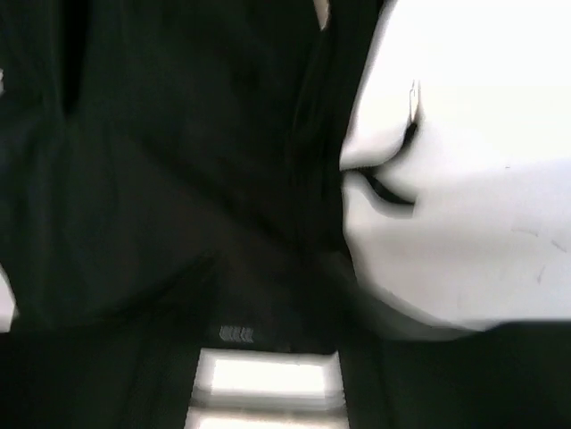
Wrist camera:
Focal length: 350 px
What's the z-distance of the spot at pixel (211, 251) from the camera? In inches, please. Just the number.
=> 10.8
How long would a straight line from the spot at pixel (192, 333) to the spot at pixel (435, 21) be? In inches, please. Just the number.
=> 8.3
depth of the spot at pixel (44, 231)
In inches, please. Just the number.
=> 13.0
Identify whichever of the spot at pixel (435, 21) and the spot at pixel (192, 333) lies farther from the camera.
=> spot at pixel (435, 21)
